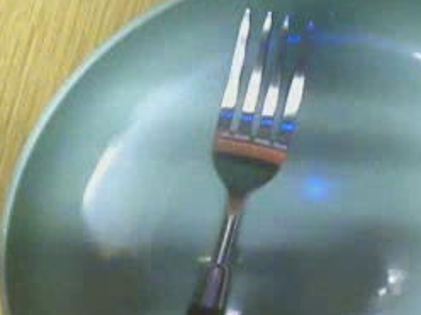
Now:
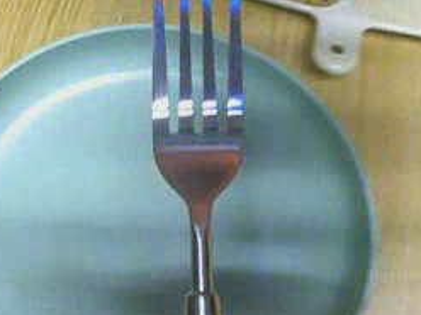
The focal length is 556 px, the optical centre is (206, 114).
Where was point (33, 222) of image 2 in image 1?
[173, 220]
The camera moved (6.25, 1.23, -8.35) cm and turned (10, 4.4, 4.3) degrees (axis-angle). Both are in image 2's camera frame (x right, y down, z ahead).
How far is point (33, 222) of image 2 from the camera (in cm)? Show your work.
Match in image 1: (173, 220)
Lens distortion: too large to triangulate
Depth ≈ 25.2 cm
